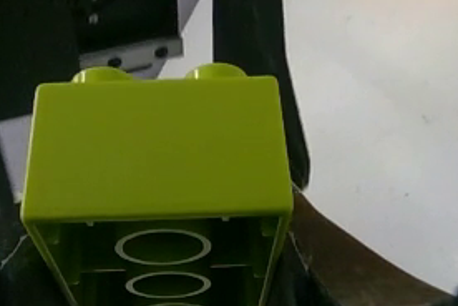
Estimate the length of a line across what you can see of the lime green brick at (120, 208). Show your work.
True size ≈ 3.3 cm
Edges: (22, 211), (290, 203)
Size in the image = √((290 - 22)² + (211 - 203)²) = 268 px
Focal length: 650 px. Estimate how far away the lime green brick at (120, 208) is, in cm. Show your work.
Distance = focal length × true size / size in the image = 650 × 3.3 / 268 = 8.0 cm
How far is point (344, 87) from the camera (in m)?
0.56
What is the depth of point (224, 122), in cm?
8.7
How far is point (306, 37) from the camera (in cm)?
63.2
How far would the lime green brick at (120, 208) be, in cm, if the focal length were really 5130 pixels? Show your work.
Distance = focal length × true size / size in the image = 5130 × 3.3 / 268 = 63.2 cm
